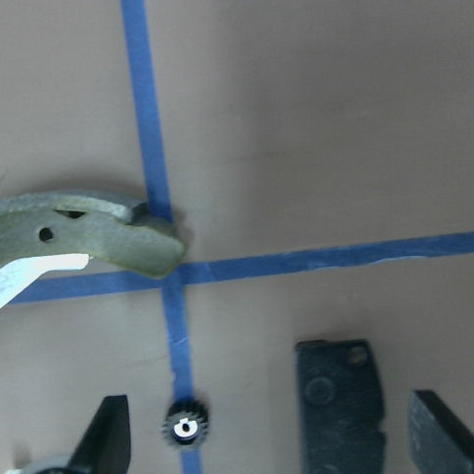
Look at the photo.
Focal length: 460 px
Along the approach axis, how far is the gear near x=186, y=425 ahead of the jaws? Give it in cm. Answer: 5.3 cm
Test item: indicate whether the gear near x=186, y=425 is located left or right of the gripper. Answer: left
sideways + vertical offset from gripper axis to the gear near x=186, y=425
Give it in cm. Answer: left: 3.4 cm, then down: 3.7 cm
